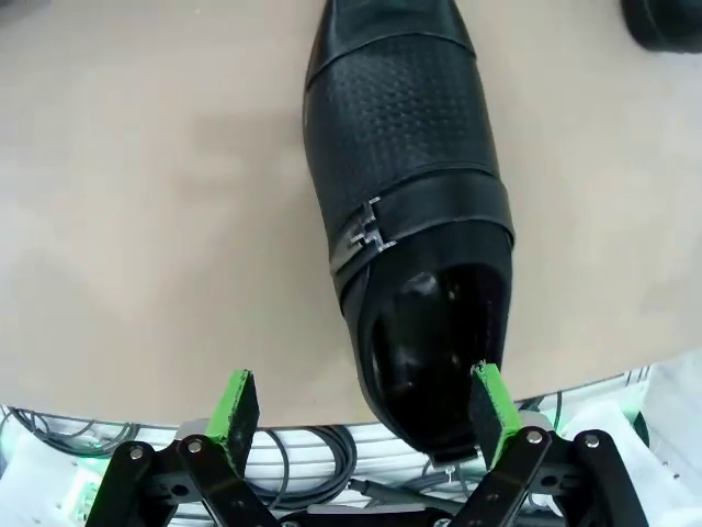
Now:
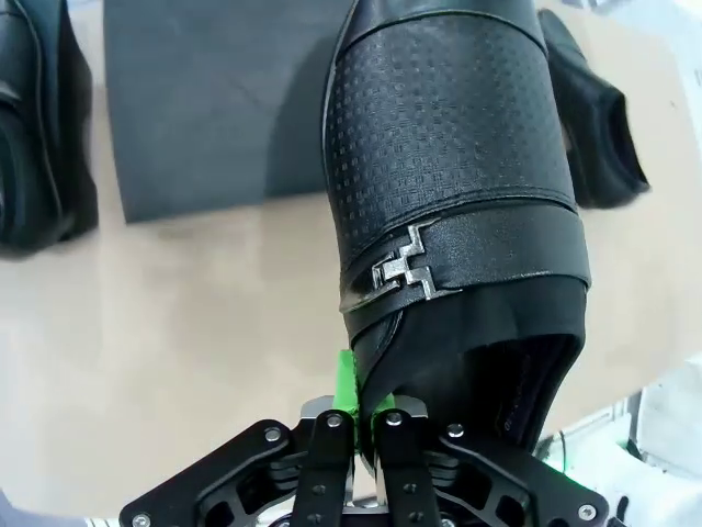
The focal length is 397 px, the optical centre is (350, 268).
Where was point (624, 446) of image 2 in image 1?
[632, 419]
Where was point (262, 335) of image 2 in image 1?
[75, 147]
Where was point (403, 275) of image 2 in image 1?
moved
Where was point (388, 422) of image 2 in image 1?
on the gripper
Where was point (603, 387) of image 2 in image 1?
[637, 339]
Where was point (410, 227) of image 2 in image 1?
moved
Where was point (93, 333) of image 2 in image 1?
out of view
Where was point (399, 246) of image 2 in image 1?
moved
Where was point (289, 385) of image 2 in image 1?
[104, 230]
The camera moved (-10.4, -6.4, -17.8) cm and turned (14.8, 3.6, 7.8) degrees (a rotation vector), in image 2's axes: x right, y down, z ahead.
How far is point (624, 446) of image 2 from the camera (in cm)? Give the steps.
Same point in image 1: (632, 419)
Lens distortion: too large to triangulate
Estimated depth ≈ 64.6 cm
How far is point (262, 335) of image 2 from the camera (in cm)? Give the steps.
Same point in image 1: (75, 147)
Lens distortion: too large to triangulate
Estimated depth ≈ 37.2 cm
